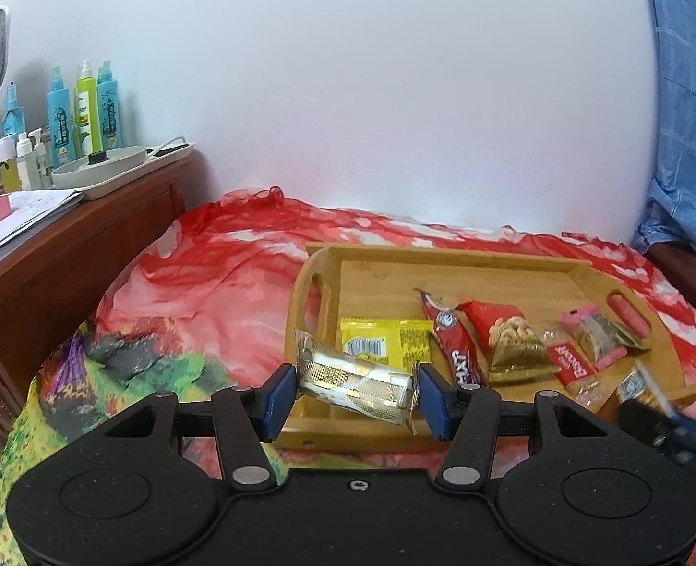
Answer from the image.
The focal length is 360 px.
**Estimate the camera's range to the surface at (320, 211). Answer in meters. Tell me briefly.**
The surface at (320, 211) appears at a camera distance of 0.587 meters.

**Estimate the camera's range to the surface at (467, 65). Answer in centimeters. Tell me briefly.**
The surface at (467, 65) appears at a camera distance of 52.0 centimeters.

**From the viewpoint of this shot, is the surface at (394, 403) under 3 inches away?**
no

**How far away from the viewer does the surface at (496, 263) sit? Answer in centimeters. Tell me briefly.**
In camera coordinates, the surface at (496, 263) has a depth of 40.9 centimeters.

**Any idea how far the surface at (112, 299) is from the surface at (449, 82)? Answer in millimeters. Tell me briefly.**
The surface at (449, 82) lies at a distance from the surface at (112, 299) of about 615 millimeters.

